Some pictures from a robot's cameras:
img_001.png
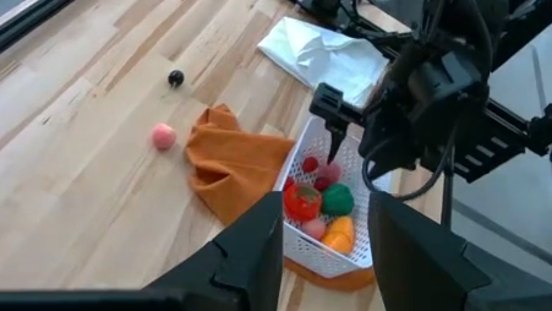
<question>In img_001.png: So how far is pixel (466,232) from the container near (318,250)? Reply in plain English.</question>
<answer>Pixel (466,232) and the container near (318,250) are 70.7in apart.</answer>
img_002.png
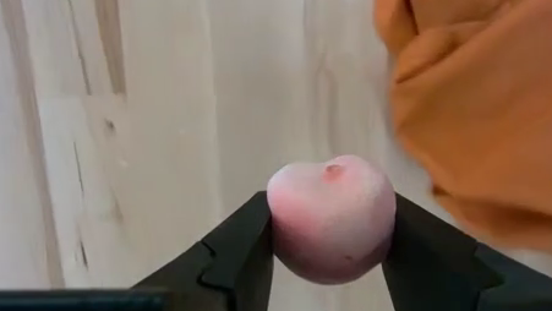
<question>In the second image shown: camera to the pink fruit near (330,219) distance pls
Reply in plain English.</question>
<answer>The camera is separated from the pink fruit near (330,219) by 3.4in.</answer>
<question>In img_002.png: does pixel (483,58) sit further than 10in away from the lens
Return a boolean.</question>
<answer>False</answer>
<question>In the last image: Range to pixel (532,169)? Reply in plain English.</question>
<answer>By my estimate, pixel (532,169) is 7.4in from the camera.</answer>
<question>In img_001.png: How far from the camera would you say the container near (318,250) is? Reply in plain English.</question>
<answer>The container near (318,250) lies at roughly 19.3in from the camera.</answer>
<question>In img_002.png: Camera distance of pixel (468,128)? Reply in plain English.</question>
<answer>The z-distance from the camera to pixel (468,128) is 7.9in.</answer>
